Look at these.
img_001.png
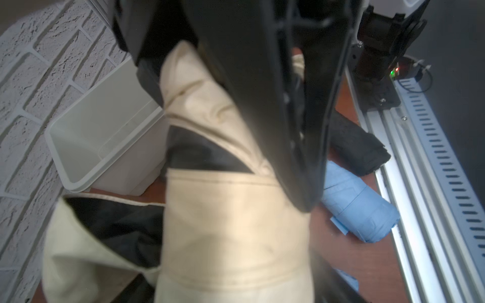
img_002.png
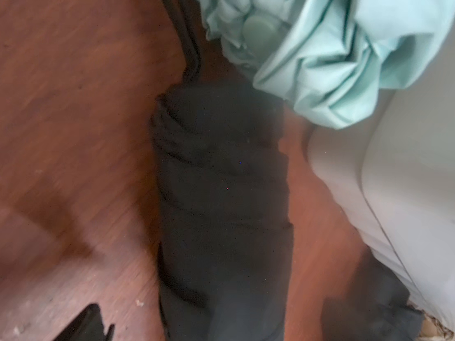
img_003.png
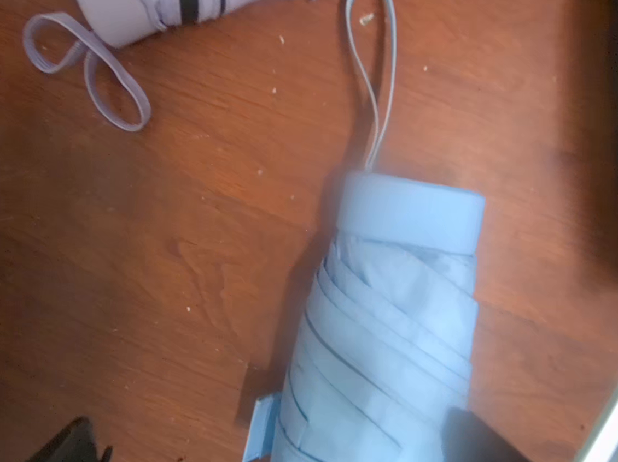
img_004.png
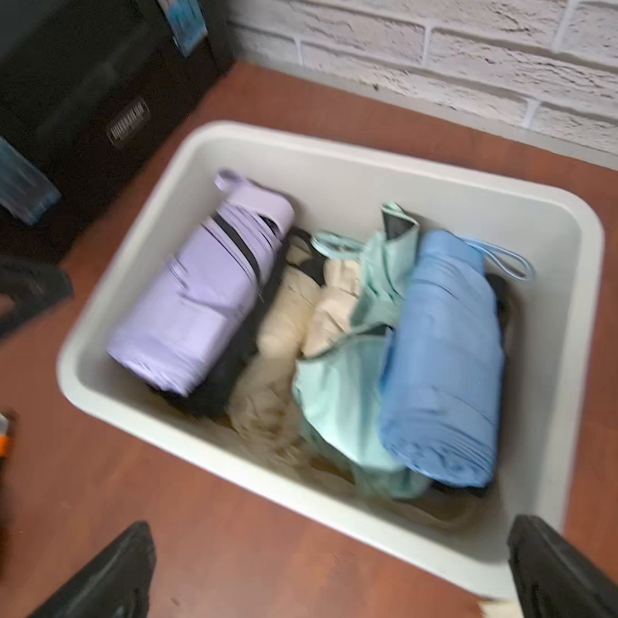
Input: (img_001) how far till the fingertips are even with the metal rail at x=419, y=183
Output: About 17.7 cm.
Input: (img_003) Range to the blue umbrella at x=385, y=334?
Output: About 13.0 cm.
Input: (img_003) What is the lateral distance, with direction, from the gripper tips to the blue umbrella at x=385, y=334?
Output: Right by 3.8 cm.
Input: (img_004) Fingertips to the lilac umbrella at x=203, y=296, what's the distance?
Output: About 19.9 cm.
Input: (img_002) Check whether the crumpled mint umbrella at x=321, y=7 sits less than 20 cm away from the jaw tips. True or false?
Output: True.
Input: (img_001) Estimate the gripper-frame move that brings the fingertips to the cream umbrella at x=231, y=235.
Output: Left by 0.2 cm, then up by 4.4 cm, then back by 2.6 cm.
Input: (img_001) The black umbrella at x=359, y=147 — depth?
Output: About 30.0 cm.
